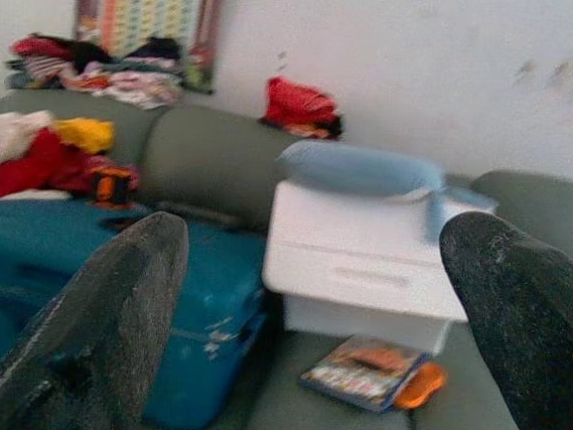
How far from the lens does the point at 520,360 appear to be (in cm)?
7.2

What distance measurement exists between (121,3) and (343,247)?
121.4cm

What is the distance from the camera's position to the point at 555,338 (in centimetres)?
6.4

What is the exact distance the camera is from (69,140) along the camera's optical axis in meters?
1.05

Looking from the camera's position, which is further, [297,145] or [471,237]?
[297,145]

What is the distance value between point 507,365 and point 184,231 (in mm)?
74

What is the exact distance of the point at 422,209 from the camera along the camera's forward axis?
0.67 m

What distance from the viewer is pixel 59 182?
3.111ft

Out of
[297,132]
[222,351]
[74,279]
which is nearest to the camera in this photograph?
[74,279]

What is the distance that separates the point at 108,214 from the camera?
83.3cm

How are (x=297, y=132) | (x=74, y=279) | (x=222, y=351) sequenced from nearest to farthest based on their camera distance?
(x=74, y=279) < (x=222, y=351) < (x=297, y=132)

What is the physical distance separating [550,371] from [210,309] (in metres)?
0.55

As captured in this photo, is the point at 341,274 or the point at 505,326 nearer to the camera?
the point at 505,326

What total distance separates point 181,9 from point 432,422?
4.404 ft

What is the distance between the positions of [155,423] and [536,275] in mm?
686

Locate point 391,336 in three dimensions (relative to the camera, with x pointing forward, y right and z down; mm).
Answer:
(728, 188, 216)

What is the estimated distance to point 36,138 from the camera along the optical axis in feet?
3.11

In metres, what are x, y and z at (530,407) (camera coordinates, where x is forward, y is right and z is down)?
(0.071, 0.042, 0.033)

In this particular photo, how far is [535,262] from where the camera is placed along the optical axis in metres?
0.07

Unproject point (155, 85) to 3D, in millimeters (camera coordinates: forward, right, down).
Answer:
(1202, -399, -393)

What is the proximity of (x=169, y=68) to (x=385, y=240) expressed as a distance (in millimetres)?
939

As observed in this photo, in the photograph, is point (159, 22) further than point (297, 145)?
Yes

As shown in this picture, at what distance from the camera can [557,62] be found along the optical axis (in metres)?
1.16
